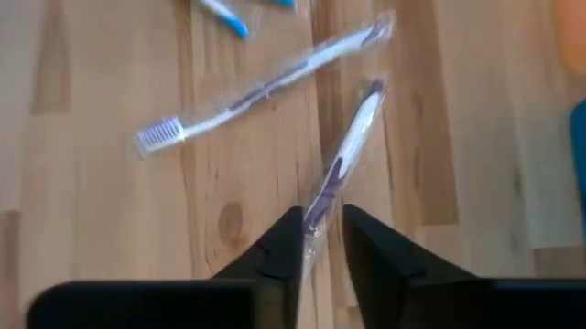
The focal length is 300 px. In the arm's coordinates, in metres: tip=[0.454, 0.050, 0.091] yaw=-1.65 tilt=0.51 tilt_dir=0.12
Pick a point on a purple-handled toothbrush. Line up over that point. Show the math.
Purple-handled toothbrush: at (352, 137)
Spot straight below the gripper: (329, 210)
Error right in the image ~ 0.016 m
Error up in the image ~ 0.048 m
Image right, in the arm's axes = (cos(yaw), sin(yaw)) = (cos(-1.65), sin(-1.65)) = (-0.079, -0.997)
Image up, in the arm's axes = (-sin(yaw), cos(yaw)) = (0.997, -0.079)
Move = error right * image right + error up * image up = 0.016 * (-0.079, -0.997) + 0.048 * (0.997, -0.079) = (0.047, -0.020) m
New position = tip + move = (0.454, 0.050) + (0.047, -0.020) = (0.501, 0.030) m
Length of the move = sqrt(0.047**2 + (-0.020)**2) = 0.051 m
Lined up before the move (within 0.02 m)? 0.051 >= 0.02, so no
